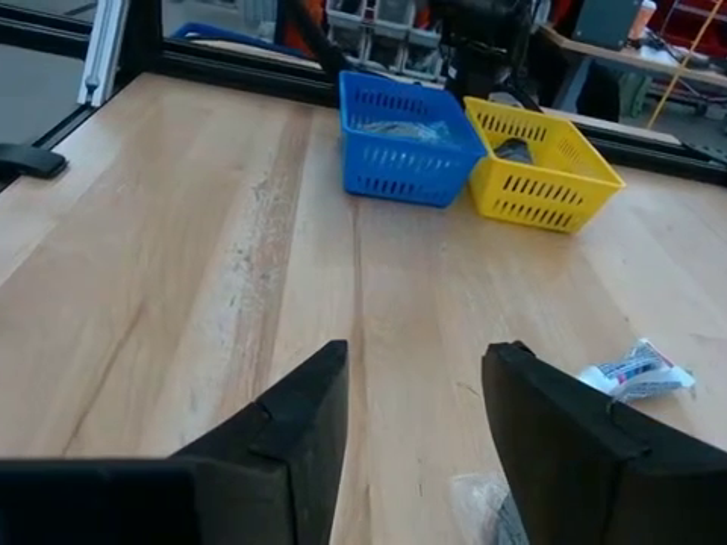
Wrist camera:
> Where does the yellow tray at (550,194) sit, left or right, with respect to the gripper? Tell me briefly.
Looks like right.
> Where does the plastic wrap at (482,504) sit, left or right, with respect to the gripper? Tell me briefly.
Looks like right.
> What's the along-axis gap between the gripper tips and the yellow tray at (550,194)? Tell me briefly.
I'd say 29.0 cm.
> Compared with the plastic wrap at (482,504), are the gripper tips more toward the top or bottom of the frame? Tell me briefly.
The gripper tips are nearer the top of the frame than the plastic wrap at (482,504).
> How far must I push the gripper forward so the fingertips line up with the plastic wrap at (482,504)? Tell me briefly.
Still 6.4 cm.
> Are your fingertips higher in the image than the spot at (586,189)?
No.
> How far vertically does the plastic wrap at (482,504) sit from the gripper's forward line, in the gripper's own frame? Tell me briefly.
Around 10.8 cm down, I think.
